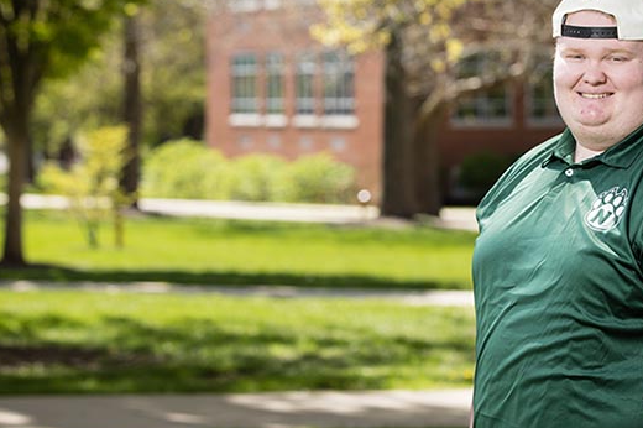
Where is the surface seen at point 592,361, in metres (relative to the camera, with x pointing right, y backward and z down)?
(0.52, -2.47, 0.28)

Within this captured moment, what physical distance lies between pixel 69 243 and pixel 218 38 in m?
23.4

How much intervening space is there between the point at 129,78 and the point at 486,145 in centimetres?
1314

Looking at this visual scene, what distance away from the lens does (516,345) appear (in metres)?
2.56

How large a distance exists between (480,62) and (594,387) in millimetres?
32887

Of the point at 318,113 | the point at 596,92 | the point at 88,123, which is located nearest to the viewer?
the point at 596,92

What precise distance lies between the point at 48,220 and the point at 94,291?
53.6 feet

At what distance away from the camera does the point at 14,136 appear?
20453 mm

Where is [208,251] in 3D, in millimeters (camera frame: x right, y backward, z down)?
(-2133, -24784, 715)

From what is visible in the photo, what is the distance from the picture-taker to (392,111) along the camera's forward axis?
104ft

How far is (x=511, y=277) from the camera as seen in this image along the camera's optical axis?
2.61m

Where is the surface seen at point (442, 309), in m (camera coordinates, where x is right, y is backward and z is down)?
(1.42, -15.29, 1.13)

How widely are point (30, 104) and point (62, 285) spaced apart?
10.6ft

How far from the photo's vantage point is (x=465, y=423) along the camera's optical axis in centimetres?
842

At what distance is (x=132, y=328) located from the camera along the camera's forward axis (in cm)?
1375

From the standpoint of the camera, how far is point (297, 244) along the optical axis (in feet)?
86.1

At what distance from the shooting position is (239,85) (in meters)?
51.4

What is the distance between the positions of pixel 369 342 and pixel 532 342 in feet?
33.7

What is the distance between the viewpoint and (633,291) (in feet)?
7.99

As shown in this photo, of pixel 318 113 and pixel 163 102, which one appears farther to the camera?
pixel 163 102

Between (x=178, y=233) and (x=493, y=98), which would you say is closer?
(x=178, y=233)

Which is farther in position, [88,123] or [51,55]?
[88,123]

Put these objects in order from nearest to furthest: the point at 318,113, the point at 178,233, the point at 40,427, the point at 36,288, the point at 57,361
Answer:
the point at 40,427
the point at 57,361
the point at 36,288
the point at 178,233
the point at 318,113
